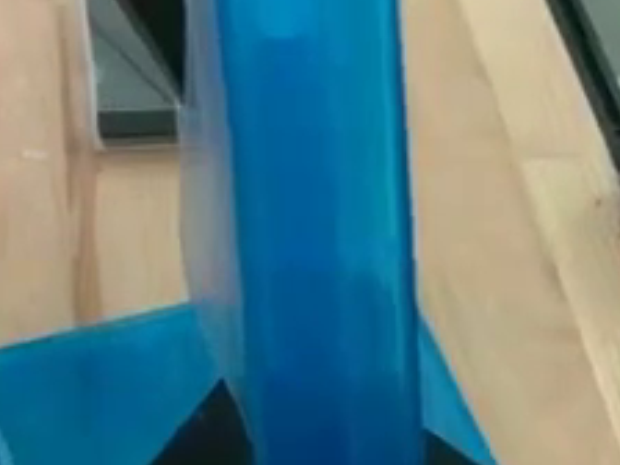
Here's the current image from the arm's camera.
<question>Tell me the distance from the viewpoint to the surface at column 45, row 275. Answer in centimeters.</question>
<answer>31.1</answer>
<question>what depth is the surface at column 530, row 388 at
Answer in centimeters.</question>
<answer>33.5</answer>
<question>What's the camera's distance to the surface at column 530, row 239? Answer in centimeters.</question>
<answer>37.0</answer>
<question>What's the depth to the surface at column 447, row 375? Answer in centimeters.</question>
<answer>32.3</answer>
